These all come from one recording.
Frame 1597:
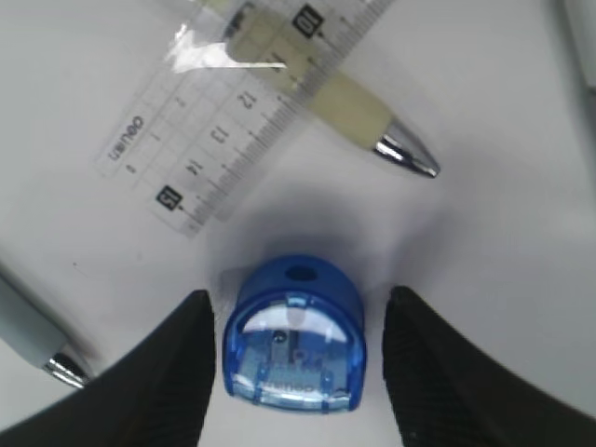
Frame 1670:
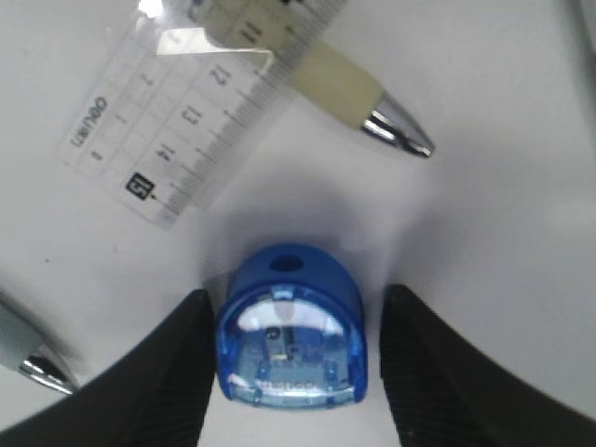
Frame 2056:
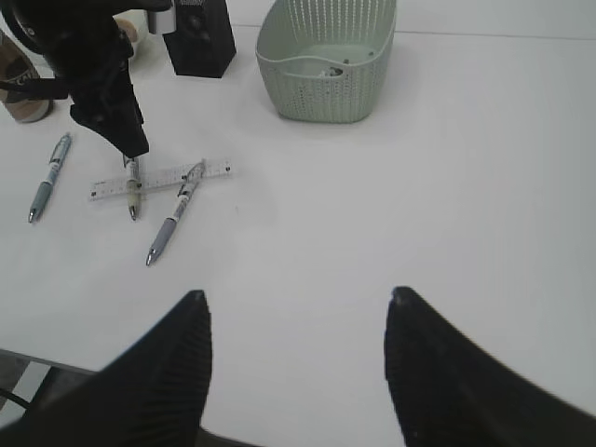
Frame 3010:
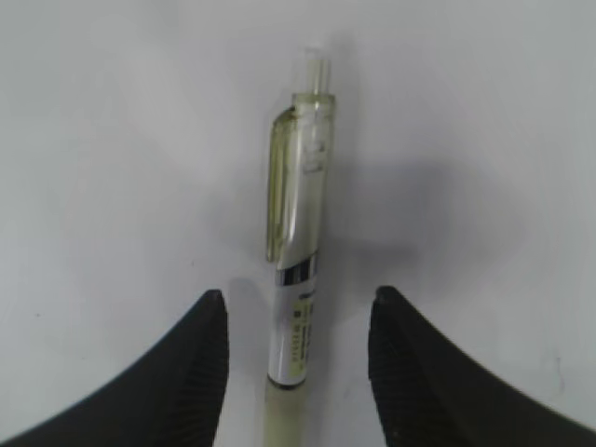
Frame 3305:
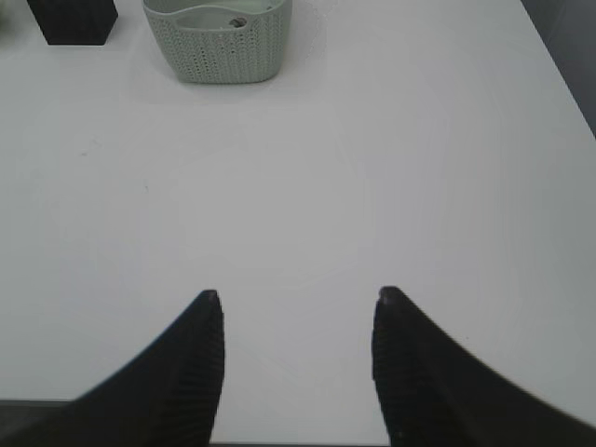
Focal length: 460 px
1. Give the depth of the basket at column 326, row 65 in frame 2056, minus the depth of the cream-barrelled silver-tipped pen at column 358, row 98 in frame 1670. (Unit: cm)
43.1 cm
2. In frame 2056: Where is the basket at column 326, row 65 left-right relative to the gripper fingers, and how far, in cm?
4.4 cm right
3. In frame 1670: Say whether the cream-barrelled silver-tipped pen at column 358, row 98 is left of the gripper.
No
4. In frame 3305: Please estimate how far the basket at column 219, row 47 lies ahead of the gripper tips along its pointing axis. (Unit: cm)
40.1 cm
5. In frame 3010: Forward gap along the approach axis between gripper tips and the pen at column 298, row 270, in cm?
0.7 cm
